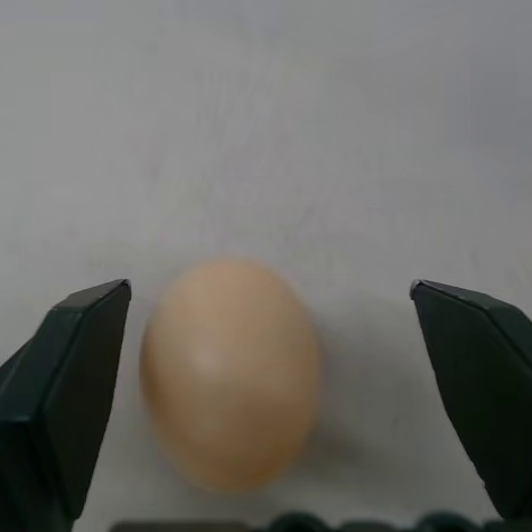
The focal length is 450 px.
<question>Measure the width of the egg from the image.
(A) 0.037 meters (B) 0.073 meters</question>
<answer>A</answer>
